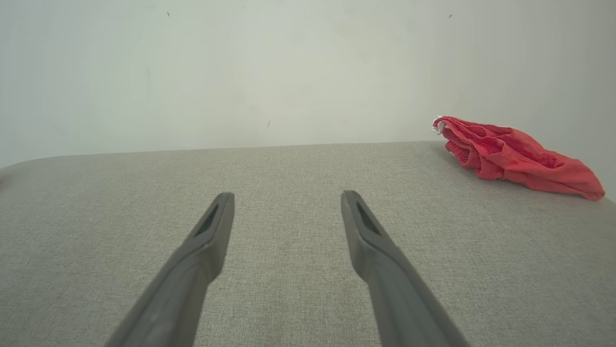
### Guess how far point <15, 206> is from the lens.
roughly 33.5 cm

### Please compare point <183, 197> and point <203, 271> and say which is nearer to the camera.
point <203, 271>

### how far apart point <474, 34> and point <100, 296>
roughly 72.2 cm

